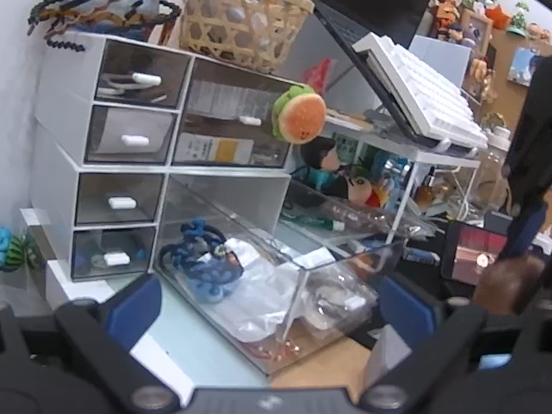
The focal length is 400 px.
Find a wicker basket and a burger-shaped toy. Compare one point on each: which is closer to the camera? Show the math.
Wicker basket: pixel (244, 26), depth: about 27.8 cm
Burger-shaped toy: pixel (300, 115), depth: about 33.9 cm
Depths: 27.8 < 33.9
Answer: wicker basket
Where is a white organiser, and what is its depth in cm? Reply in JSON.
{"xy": [58, 123], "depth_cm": 28.0}
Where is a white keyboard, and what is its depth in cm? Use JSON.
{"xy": [424, 96], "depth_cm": 39.2}
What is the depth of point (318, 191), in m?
0.614
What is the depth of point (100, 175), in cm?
25.9
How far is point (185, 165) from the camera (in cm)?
31.1
